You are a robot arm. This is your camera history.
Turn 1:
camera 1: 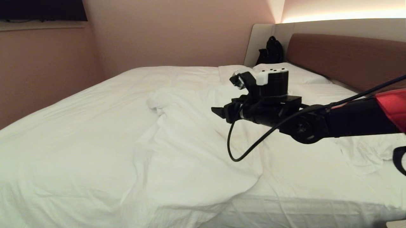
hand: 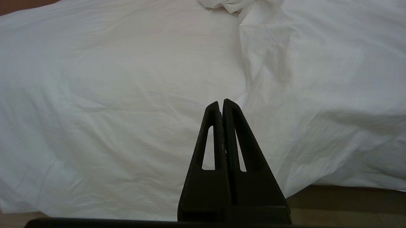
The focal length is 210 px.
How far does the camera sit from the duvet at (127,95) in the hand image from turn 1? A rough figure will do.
approx. 17 inches
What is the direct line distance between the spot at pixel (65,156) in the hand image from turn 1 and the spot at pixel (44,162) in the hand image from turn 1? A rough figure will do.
approx. 2 inches
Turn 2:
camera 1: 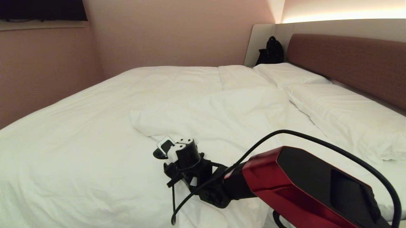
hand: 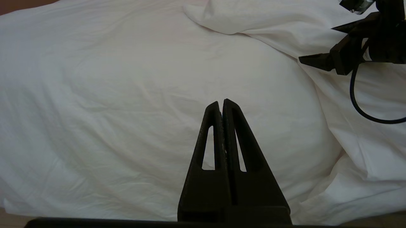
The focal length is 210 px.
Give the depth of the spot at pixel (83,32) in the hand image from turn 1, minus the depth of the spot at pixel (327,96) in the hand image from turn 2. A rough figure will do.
7 inches
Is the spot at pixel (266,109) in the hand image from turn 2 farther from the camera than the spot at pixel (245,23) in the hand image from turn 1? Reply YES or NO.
NO
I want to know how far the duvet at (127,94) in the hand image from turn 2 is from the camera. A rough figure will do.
approx. 17 inches
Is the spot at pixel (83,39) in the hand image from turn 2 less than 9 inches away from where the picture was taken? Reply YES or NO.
NO
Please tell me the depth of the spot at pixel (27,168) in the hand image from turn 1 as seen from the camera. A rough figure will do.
approx. 18 inches
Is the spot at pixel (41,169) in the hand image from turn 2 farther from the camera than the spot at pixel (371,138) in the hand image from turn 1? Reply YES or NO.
YES
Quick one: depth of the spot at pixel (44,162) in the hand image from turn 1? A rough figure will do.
approx. 18 inches
